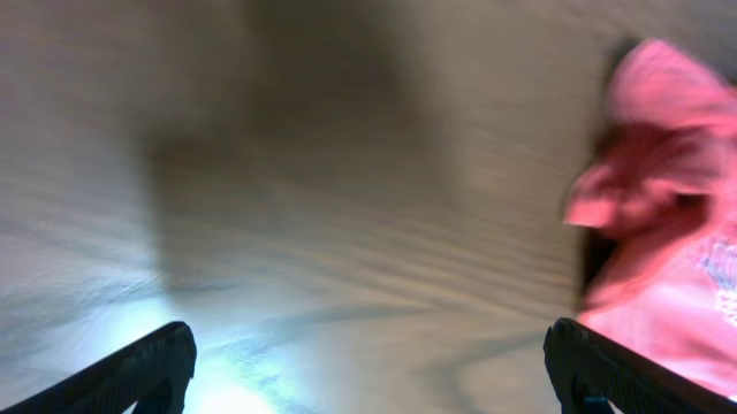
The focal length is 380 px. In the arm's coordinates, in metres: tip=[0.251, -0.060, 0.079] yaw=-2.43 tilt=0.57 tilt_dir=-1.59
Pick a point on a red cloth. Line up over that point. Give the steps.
Red cloth: pixel (653, 196)
Spot straight below the gripper: (295, 270)
Gap right in the picture ≈ 0.203 m
Gap up in the picture ≈ 0.036 m
Picture right, in the arm's axes = (cos(yaw), sin(yaw)) = (cos(-2.43), sin(-2.43)) = (-0.757, -0.653)
Picture up, in the arm's axes = (-sin(yaw), cos(yaw)) = (0.653, -0.757)
Move = gap right × picture right + gap up × picture up = 0.203 × (-0.757, -0.653) + 0.036 × (0.653, -0.757) = (-0.130, -0.160) m
Goal = tip + move = (0.251, -0.060) + (-0.130, -0.160) = (0.121, -0.220) m
Length of the move = √((-0.130)² + (-0.160)²) = 0.206 m
Already lined up (within 0.02 m)? 0.206 ≥ 0.02, so no
